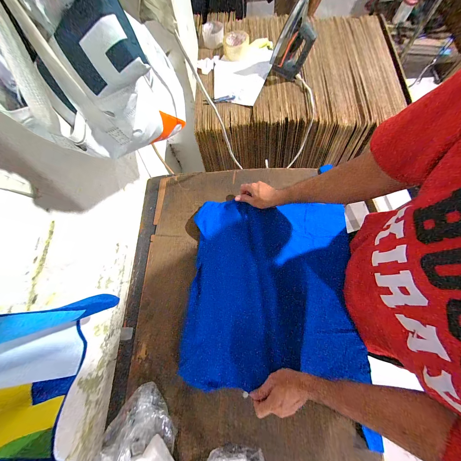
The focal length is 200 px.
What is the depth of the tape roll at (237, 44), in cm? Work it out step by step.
Opposite edges: (236, 31), (236, 61)
True size ≈ 12.1 cm
Size in pixels = 61 - 31 = 30 px
Depth = focal length · true size / size in pixels = 200 · 12.1 / 30 = 80.7 cm
